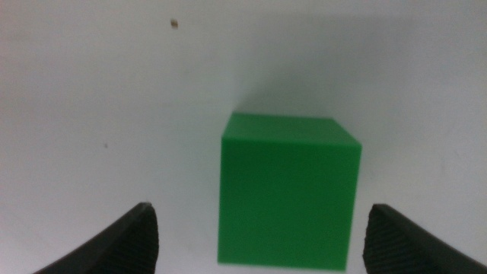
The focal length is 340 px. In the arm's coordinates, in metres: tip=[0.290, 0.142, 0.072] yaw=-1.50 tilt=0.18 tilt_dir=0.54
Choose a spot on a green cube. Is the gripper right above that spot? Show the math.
Green cube: at (289, 189)
Where the gripper would land: (263, 220)
Gap right in the image ~ 0.009 m
Gap up in the image ~ 0.012 m
Image right, in the arm's axes = (cos(yaw), sin(yaw)) = (cos(-1.50), sin(-1.50)) = (0.071, -0.997)
Image up, in the arm's axes = (-sin(yaw), cos(yaw)) = (0.997, 0.071)
Move = gap right * image right + gap up * image up = 0.009 * (0.071, -0.997) + 0.012 * (0.997, 0.071) = (0.013, -0.008) m
Goal = tip + move = (0.290, 0.142) + (0.013, -0.008) = (0.303, 0.134) m
Distance to move = sqrt(0.013**2 + (-0.008)**2) = 0.015 m
Lined up (within 0.02 m)? 0.015 < 0.02, so yes
